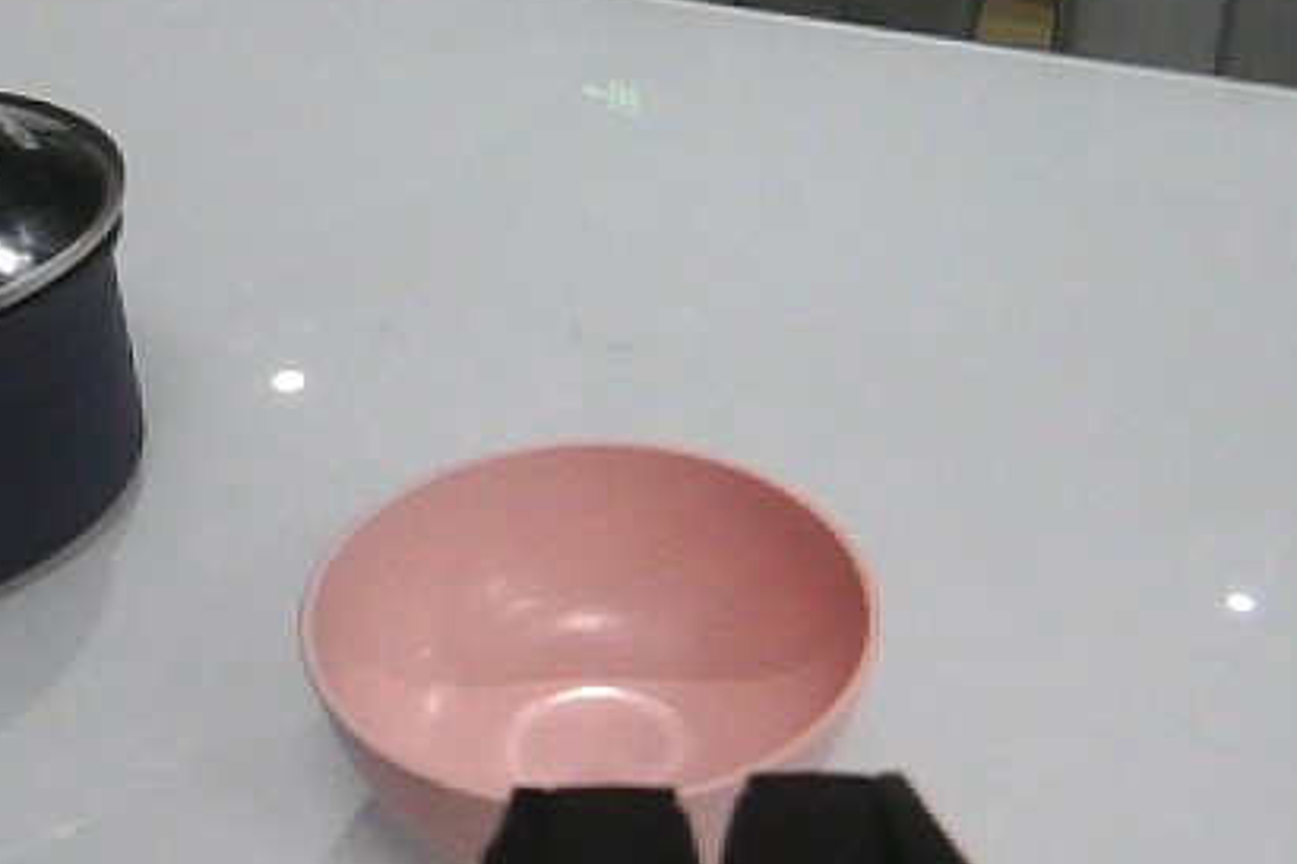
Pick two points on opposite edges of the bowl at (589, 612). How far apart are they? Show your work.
Real size: about 12.8 cm
Opposite edges: (305, 651), (871, 651)
Size in the image = 871 - 305 = 566 px
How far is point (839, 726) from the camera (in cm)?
33.7
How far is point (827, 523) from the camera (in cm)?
38.6
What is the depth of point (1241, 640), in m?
0.450
